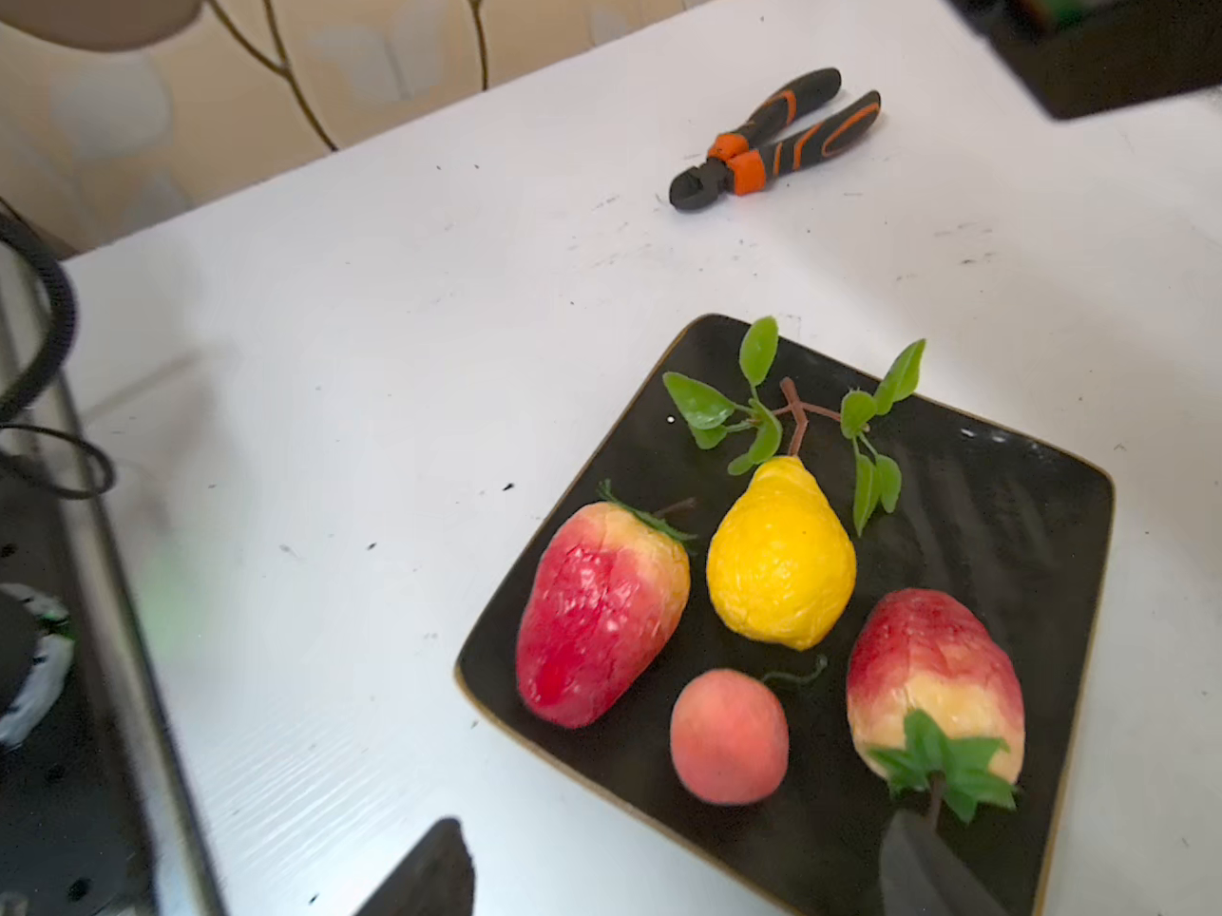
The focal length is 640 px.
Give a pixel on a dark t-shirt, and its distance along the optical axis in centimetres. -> Not in frame
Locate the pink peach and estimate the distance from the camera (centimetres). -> (730,734), 19.8 cm
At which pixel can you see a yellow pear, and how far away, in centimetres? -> (779,557), 20.8 cm
